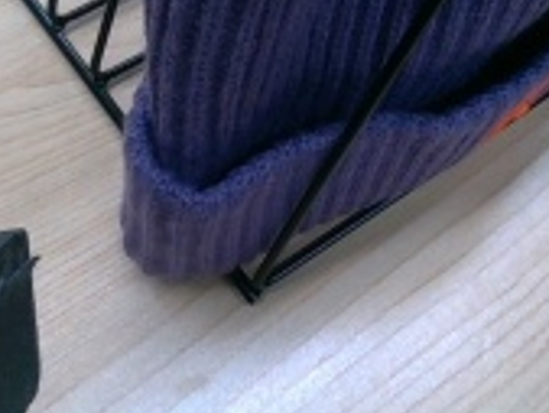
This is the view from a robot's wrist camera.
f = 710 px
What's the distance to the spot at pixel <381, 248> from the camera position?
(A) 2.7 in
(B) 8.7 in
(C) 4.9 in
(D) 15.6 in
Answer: (B) 8.7 in
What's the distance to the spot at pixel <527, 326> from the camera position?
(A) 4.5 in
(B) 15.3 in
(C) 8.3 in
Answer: (C) 8.3 in
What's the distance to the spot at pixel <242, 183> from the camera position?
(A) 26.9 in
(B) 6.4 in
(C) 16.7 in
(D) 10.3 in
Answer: (B) 6.4 in
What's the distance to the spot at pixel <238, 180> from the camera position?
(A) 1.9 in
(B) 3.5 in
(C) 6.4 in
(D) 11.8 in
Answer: (C) 6.4 in
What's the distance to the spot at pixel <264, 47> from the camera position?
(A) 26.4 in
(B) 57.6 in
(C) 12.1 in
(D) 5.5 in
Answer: (D) 5.5 in
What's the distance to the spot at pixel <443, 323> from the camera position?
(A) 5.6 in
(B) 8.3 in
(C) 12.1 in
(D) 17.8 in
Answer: (B) 8.3 in
